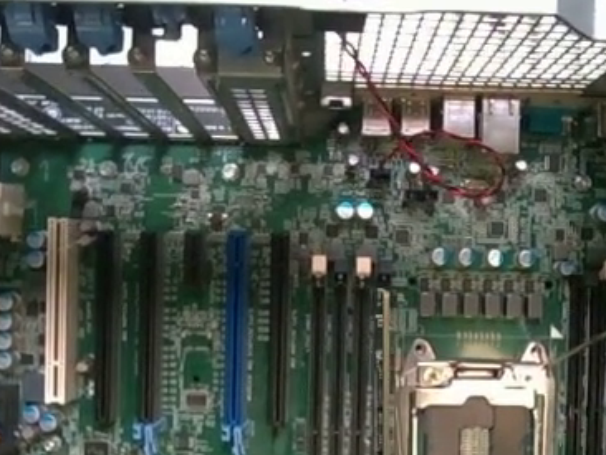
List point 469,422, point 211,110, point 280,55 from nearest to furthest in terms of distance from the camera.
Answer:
1. point 280,55
2. point 211,110
3. point 469,422

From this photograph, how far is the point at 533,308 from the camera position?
0.306 metres

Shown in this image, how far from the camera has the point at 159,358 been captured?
0.311 m

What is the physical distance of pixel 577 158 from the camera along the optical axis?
316 mm

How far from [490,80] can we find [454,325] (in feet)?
0.378

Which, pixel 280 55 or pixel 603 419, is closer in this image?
pixel 280 55

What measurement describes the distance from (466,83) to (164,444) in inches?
8.56

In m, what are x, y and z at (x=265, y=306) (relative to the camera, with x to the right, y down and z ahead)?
(-0.018, 0.039, 0.314)

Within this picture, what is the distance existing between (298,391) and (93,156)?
0.151m

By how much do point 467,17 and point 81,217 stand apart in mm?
207

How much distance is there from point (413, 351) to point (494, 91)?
0.126 metres

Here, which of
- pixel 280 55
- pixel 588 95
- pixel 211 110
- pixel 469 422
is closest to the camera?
pixel 280 55

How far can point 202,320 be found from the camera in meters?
0.316

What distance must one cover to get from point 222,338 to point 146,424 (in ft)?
0.175

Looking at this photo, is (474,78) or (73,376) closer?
(474,78)

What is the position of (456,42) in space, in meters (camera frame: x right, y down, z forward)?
(0.053, -0.064, 0.229)

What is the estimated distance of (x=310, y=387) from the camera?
31.0 cm

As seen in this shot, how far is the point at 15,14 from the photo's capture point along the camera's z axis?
19.8 centimetres

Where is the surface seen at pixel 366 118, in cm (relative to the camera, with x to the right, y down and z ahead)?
(3.0, -5.0, 30.4)

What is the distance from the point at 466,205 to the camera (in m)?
0.316

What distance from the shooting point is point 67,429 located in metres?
0.313

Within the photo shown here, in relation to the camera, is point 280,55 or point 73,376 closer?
point 280,55

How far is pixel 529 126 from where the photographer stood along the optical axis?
0.309 metres
